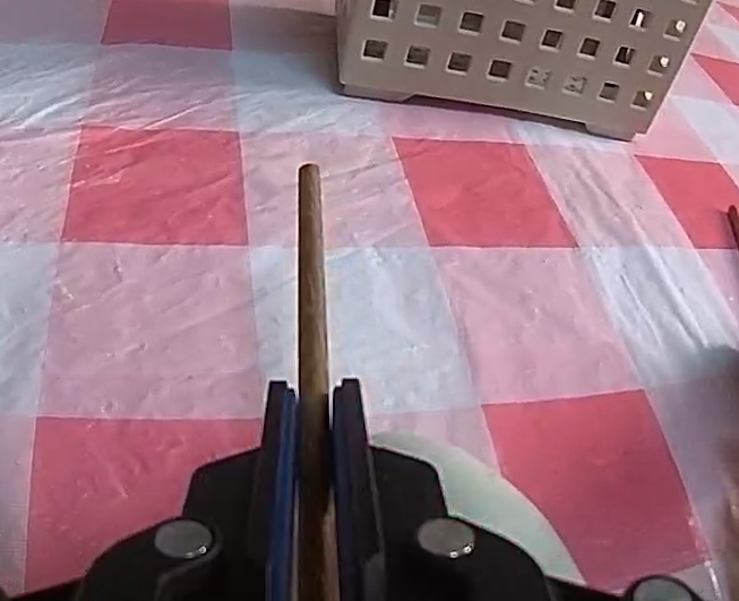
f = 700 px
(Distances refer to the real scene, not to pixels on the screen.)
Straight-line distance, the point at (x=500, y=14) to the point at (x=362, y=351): 140 mm.
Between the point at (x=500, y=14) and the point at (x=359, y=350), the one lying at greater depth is the point at (x=500, y=14).
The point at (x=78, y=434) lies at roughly 153 mm from the camera.
